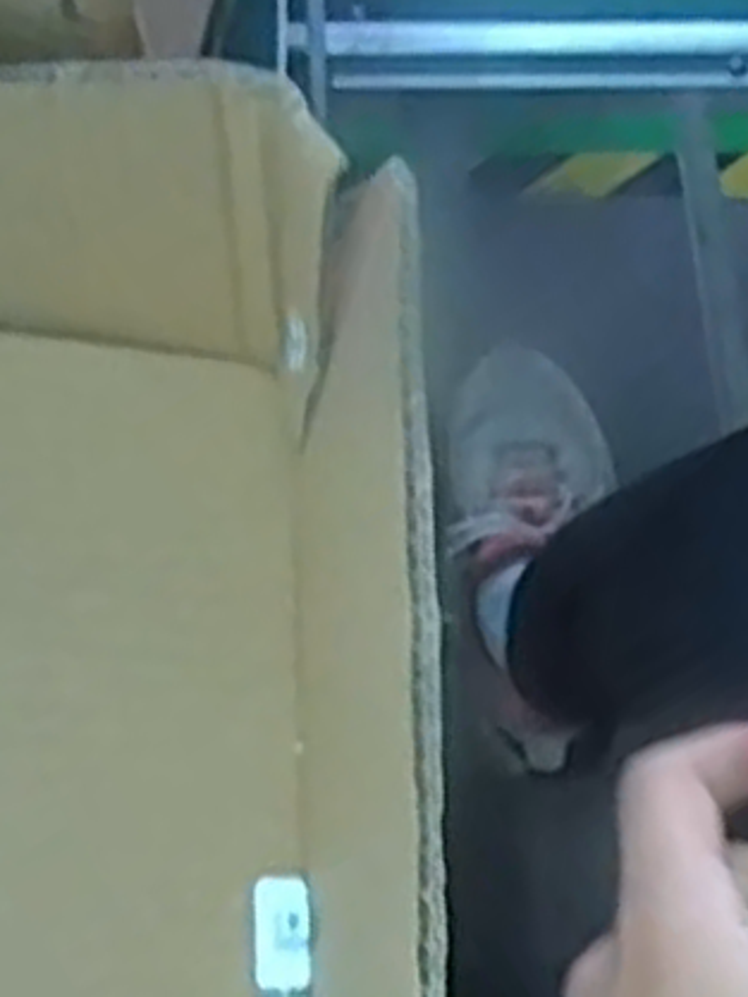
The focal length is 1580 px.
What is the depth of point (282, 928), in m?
0.292
